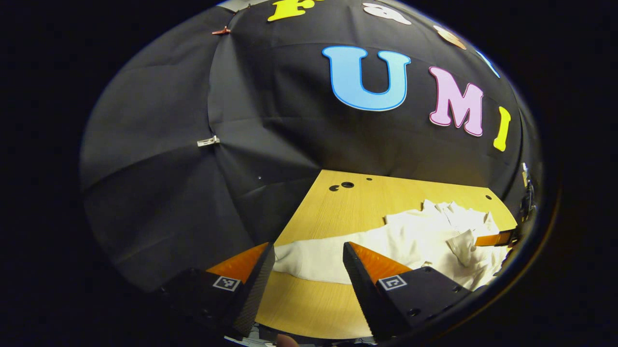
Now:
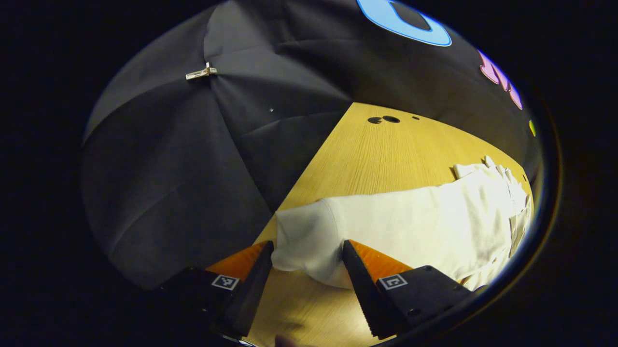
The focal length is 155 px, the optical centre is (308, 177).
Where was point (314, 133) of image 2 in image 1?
[292, 195]
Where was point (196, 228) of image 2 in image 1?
[200, 263]
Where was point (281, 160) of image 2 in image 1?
[266, 215]
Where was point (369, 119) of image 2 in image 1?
[330, 188]
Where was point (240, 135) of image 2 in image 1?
[236, 195]
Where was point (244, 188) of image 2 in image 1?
[238, 235]
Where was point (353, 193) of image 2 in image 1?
[311, 239]
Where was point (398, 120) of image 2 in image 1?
[353, 185]
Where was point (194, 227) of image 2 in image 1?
[199, 262]
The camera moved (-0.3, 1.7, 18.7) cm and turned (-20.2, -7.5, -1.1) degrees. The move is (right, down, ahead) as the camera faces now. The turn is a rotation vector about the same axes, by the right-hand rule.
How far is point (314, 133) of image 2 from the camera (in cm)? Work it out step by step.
Same point in image 1: (292, 195)
Lens distortion: too large to triangulate
Estimated depth ≈ 55.4 cm
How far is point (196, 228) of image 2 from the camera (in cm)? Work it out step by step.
Same point in image 1: (200, 263)
Lens distortion: too large to triangulate
Estimated depth ≈ 38.5 cm
